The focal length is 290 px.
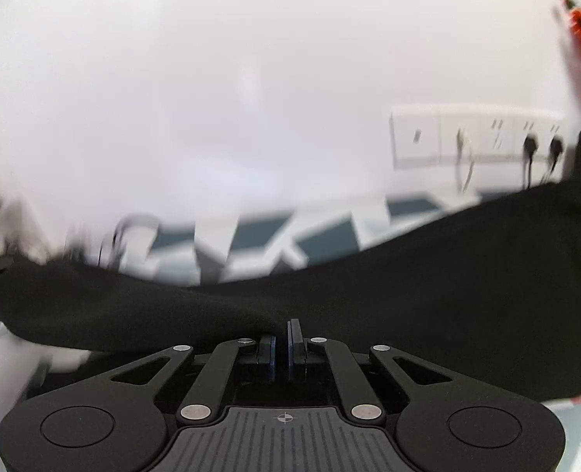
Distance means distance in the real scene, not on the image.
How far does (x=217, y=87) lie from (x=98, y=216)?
16.34 inches

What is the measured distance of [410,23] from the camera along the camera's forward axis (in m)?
0.345

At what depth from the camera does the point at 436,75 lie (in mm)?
387

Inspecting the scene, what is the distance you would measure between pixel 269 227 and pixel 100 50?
48.3 cm

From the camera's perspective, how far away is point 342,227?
1.503 feet

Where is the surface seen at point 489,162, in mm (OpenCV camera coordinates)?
(381, -147, 450)

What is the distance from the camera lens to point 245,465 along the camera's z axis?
3.8 centimetres

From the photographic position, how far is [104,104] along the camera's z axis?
438 mm

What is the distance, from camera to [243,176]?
1.696 feet

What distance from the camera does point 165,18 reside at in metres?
0.354

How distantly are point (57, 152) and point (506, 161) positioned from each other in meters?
0.956

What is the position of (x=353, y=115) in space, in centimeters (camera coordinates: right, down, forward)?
(10.3, -19.7, 44.3)

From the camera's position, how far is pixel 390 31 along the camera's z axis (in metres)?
0.358

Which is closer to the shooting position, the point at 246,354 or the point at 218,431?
the point at 218,431

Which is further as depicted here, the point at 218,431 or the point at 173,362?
the point at 173,362

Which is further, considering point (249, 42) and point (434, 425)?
point (249, 42)

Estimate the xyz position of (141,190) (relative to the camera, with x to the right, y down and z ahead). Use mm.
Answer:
(-305, -98, 541)

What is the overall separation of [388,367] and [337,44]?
1.502 ft

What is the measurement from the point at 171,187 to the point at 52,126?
346mm

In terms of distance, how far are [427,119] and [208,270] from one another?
1.439 ft

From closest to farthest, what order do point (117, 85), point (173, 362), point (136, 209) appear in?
1. point (173, 362)
2. point (117, 85)
3. point (136, 209)

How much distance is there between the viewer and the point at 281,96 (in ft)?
1.423

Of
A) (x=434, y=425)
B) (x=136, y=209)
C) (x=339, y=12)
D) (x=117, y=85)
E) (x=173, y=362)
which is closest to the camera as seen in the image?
(x=434, y=425)
